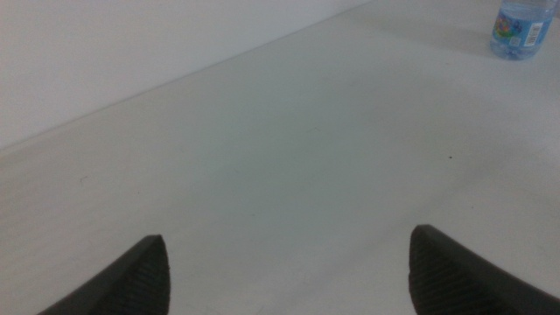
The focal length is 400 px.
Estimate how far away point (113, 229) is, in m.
0.417
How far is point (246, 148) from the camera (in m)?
0.486
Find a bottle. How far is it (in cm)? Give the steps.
Pixel: (522, 27)
Edges: (496, 18), (546, 34)
Span in the image = sqrt((546 - 496)**2 + (34 - 18)**2) = 52 px
Actual span ~ 6.6 cm
Distance from the camera = focal length * actual span / span in the image = 400 * 6.6 / 52 = 50.8 cm
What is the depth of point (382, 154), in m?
0.455
